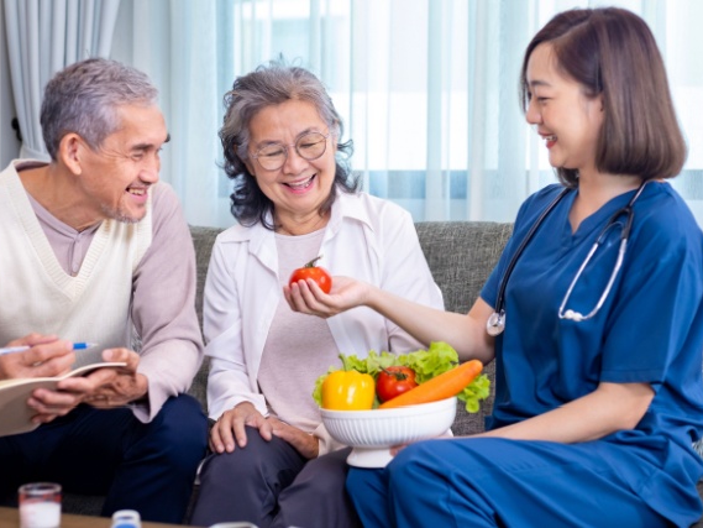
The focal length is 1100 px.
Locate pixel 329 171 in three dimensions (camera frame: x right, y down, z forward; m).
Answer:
(-0.05, -0.21, 2.49)

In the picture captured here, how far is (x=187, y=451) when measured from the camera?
2.21 meters

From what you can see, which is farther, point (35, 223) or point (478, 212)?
point (478, 212)

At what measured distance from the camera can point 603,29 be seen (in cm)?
195

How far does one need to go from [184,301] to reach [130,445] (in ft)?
1.20

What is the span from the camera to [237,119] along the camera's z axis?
250cm

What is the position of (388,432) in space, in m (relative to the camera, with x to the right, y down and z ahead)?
(0.07, 0.30, 1.94)

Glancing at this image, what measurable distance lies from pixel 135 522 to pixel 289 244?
3.89 ft

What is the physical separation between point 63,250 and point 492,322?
915mm

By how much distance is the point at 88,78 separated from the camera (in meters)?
2.25

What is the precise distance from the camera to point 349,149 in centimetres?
276

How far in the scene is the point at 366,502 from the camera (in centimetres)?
203

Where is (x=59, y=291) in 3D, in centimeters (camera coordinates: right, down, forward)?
(-61, 6, 229)

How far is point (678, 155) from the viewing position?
195cm

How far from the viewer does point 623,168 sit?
196 centimetres

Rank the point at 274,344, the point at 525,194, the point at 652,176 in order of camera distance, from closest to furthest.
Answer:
the point at 652,176 < the point at 274,344 < the point at 525,194

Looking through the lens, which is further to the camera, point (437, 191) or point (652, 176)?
point (437, 191)

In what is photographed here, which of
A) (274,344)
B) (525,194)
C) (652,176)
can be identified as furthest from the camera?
(525,194)

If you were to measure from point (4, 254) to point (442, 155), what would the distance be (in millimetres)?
1607

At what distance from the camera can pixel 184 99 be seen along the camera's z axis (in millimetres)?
3854

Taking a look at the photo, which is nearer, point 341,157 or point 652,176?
point 652,176

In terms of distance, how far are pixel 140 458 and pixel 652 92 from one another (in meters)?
1.20

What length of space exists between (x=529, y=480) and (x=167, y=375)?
799 mm
